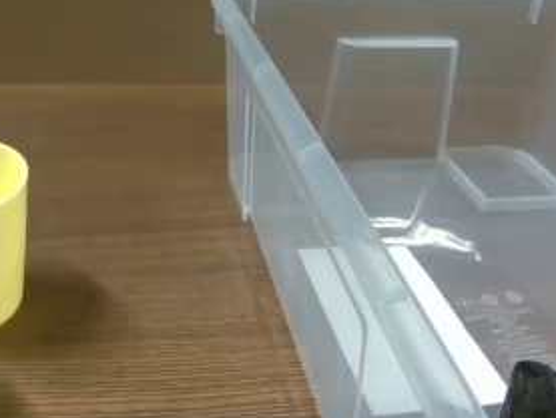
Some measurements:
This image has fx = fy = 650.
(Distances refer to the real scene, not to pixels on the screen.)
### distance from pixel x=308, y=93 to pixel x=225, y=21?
approx. 0.102 m

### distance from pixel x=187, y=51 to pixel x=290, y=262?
approx. 0.331 m

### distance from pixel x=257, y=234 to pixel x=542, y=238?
approx. 0.191 m

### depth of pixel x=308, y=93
approx. 0.438 m

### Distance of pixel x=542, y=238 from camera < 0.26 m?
no

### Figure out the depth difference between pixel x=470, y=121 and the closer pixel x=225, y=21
approx. 0.156 m

